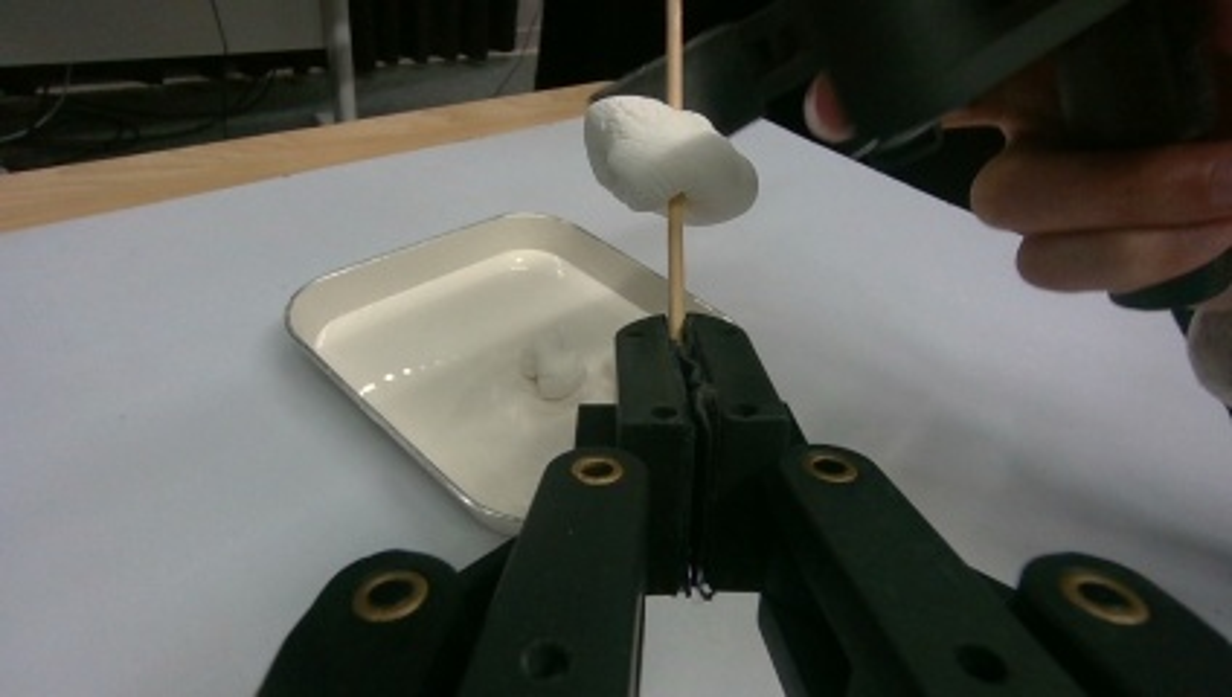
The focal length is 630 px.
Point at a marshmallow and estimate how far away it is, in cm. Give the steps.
Pixel: (550, 364)
Edge pixels: (533, 343), (572, 390)
Size in pixels = √((572 - 533)² + (390 - 343)²) = 61 px
Physical size ≈ 2.6 cm
Depth = focal length × physical size / size in pixels = 630 × 2.6 / 61 = 26.9 cm
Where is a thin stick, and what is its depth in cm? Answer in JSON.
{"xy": [678, 91], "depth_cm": 12.7}
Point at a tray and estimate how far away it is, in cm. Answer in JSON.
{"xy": [416, 323], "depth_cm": 27.3}
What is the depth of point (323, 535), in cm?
19.3
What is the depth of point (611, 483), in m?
0.069
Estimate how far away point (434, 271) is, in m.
0.297
